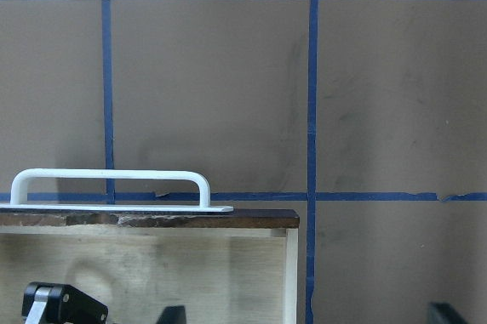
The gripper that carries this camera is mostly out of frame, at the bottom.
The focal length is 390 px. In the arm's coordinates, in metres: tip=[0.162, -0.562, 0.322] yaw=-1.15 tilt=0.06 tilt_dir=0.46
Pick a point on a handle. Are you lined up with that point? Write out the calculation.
Handle: at (20, 184)
Going straight down, the gripper lands at: (290, 233)
Gap right in the picture ~ -0.229 m
Gap up in the picture ~ 0.042 m
Picture right, in the arm's axes = (cos(yaw), sin(yaw)) = (cos(-1.15), sin(-1.15)) = (0.408, -0.913)
Picture up, in the arm's axes = (-sin(yaw), cos(yaw)) = (0.913, 0.408)
Move = gap right * picture right + gap up * picture up = -0.229 * (0.408, -0.913) + 0.042 * (0.913, 0.408) = (-0.055, 0.226) m
New position = tip + move = (0.162, -0.562) + (-0.055, 0.226) = (0.107, -0.336) m
Distance to move = sqrt((-0.055)**2 + 0.226**2) = 0.233 m
Lined up (within 0.02 m)? 0.233 >= 0.02, so no
